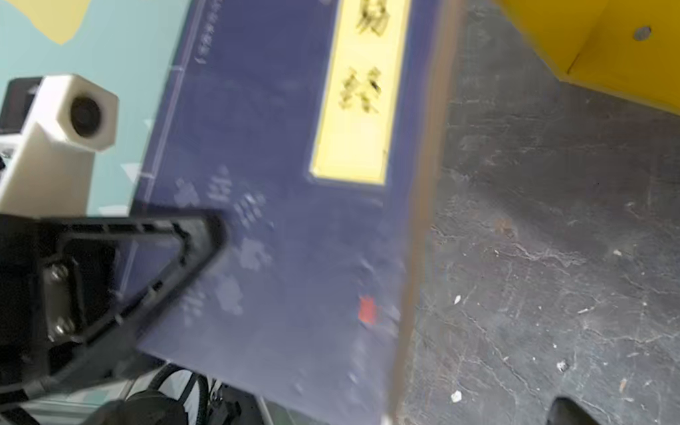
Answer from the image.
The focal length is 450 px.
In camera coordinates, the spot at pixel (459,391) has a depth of 30.7 cm.
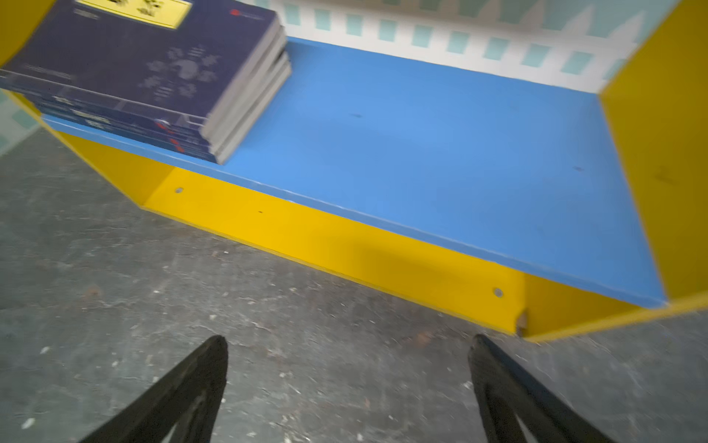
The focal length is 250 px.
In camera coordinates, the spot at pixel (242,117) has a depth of 20.0 cm.
